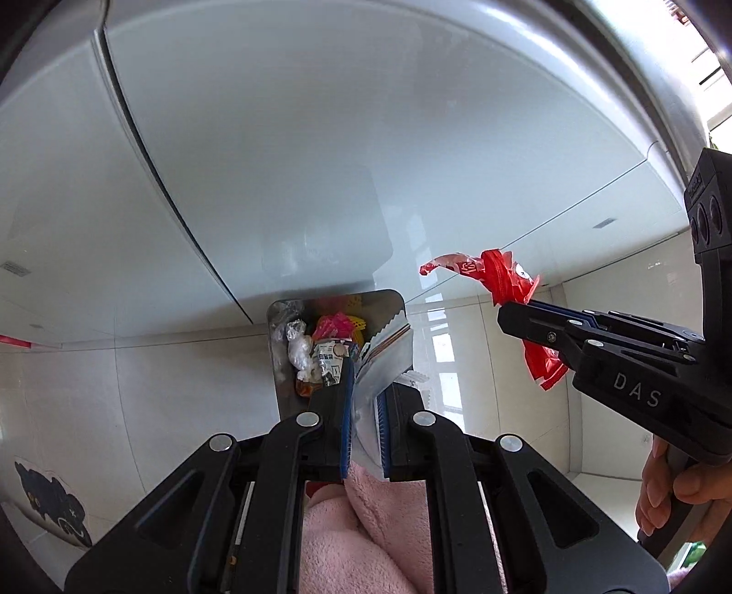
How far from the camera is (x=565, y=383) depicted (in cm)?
97.6

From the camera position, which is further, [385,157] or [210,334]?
[210,334]

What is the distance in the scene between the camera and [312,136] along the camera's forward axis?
0.393ft

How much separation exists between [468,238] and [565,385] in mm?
1118

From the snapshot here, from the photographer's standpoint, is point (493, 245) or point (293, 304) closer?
point (493, 245)

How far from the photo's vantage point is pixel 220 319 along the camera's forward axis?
1.697ft

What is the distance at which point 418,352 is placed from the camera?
0.807 metres

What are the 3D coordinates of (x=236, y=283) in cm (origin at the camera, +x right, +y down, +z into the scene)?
(-15.9, -1.3, 31.8)

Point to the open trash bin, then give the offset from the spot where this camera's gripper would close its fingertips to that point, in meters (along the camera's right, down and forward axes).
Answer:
(393, 302), offset (0.040, -0.023, 0.292)

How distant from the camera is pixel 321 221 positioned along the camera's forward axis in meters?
0.213

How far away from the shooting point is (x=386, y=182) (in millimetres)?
174

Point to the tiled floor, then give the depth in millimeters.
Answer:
[137,389], 552 millimeters

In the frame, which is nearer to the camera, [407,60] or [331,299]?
[407,60]

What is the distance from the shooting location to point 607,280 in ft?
2.481

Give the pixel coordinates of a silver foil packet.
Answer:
(388, 361)

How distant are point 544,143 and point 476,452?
181 millimetres

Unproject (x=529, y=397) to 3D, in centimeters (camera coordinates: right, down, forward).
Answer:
(62.6, 39.7, 90.1)

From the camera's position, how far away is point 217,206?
0.157m

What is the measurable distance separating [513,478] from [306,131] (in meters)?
0.152

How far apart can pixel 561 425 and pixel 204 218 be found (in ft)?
4.536
